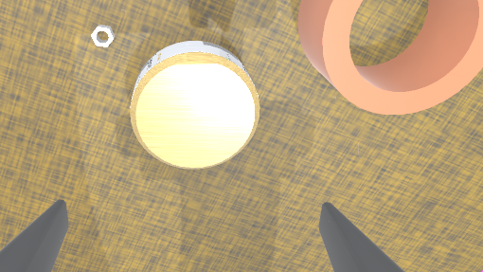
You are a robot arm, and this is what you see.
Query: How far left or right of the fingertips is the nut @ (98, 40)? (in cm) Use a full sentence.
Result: For the fingers to line up with the nut @ (98, 40), the hand should shift 6.4 cm left.
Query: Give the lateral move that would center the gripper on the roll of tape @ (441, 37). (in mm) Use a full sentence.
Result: The sideways correction needed to align the end effector with the roll of tape @ (441, 37) is 161 mm right.
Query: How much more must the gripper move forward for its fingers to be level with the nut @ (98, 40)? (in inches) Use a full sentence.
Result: The gripper's remaining advance to be level with the nut @ (98, 40) is 5.1 in.
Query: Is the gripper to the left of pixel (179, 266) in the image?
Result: No
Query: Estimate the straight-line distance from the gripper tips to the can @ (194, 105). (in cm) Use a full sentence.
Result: The distance from the fingertips to the can @ (194, 105) is 10.2 cm.
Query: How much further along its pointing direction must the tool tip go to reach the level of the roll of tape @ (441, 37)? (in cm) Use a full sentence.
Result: Projected onto the approach axis, the distance from the fingertips to the roll of tape @ (441, 37) comes to 12.3 cm.
